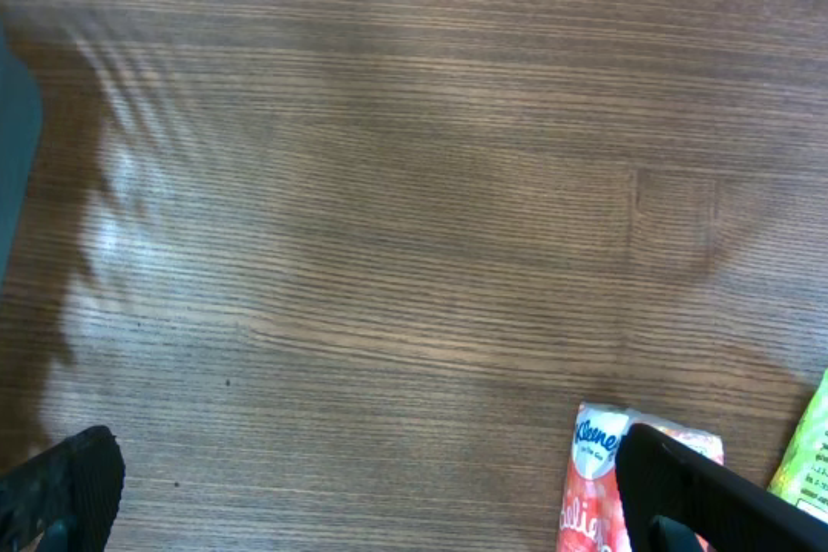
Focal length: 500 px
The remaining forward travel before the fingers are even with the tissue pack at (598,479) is 55 mm.
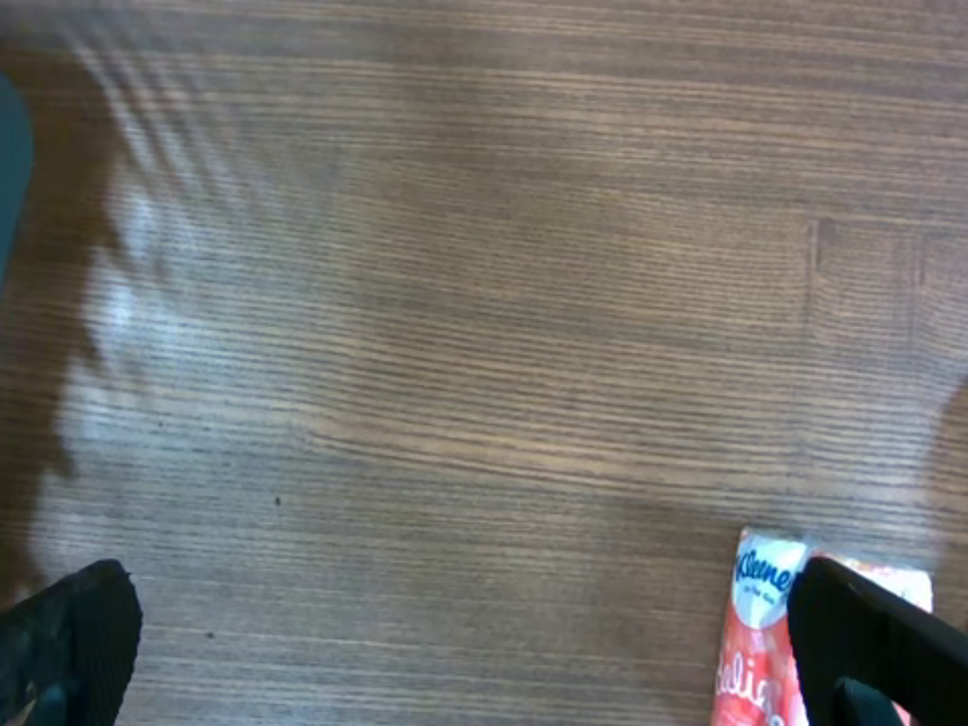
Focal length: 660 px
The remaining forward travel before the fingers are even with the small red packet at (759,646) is 54 mm.
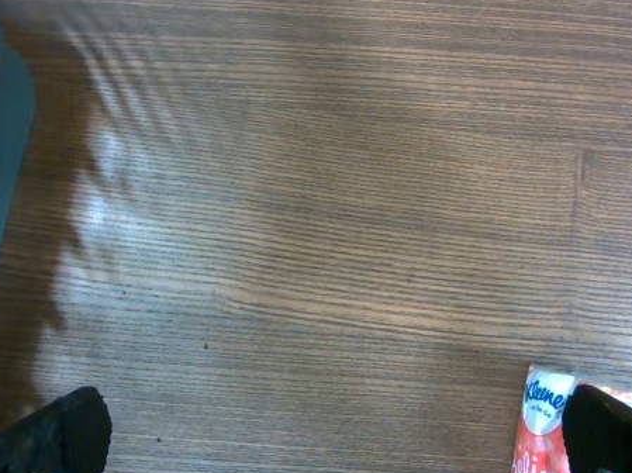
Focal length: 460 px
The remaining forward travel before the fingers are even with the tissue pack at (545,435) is 55 mm.
